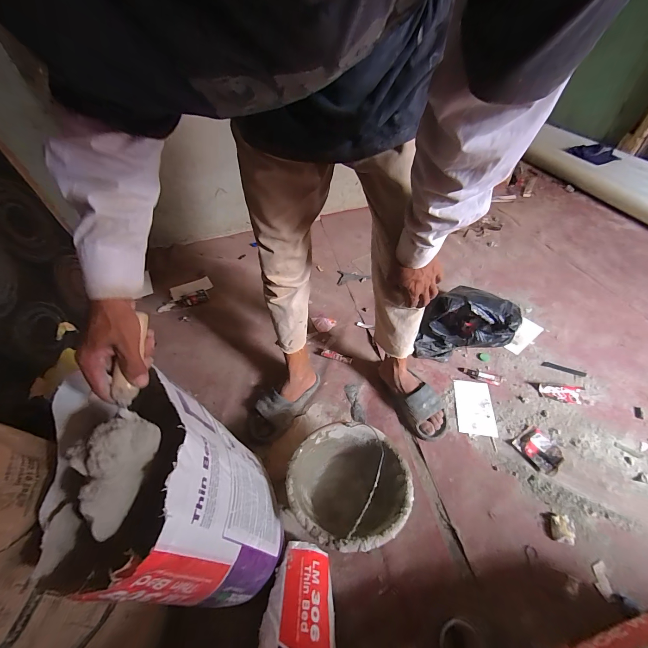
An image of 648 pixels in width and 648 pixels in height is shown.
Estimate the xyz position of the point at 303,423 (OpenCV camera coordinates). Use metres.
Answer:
(-0.063, 0.304, 0.888)

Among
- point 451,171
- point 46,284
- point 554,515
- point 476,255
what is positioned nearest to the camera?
point 451,171

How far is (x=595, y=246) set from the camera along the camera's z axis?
143.6 cm

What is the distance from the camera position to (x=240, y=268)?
1493 millimetres

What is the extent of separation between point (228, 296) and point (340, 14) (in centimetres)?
130.4

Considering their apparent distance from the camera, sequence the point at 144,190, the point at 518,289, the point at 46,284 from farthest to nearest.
the point at 518,289 > the point at 46,284 > the point at 144,190

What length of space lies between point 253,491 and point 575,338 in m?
1.202

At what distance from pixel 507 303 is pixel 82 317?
149.2cm

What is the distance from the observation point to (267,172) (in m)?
0.520

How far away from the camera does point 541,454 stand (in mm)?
776

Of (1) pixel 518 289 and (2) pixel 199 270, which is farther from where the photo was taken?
(2) pixel 199 270

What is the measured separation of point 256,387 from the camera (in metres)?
0.977

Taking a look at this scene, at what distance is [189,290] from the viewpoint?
4.479ft

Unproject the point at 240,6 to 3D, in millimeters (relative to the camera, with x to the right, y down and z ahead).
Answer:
(-46, -176, 161)

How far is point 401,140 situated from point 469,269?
1.034 metres

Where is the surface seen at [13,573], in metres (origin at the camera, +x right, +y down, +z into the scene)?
(-0.373, 0.299, 0.349)

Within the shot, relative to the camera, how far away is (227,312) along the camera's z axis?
132.0 cm

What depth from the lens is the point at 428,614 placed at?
57.2cm

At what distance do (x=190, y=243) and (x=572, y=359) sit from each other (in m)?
1.716

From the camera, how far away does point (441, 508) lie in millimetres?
721

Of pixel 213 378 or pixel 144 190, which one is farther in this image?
pixel 213 378

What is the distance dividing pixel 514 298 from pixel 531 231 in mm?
570

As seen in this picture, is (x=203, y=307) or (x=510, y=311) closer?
(x=510, y=311)
